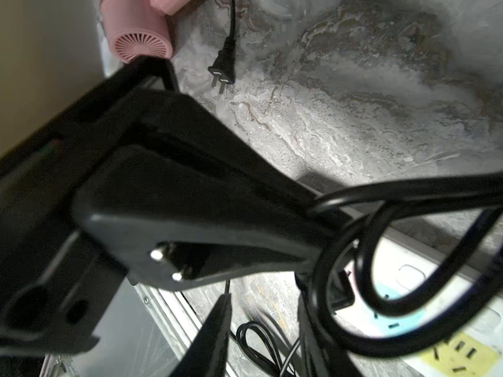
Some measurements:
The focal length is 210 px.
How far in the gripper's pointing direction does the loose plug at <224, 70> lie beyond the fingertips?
0.193 m
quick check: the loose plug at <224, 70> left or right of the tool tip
Left
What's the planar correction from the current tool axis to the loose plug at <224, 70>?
Left by 0.047 m, up by 0.090 m
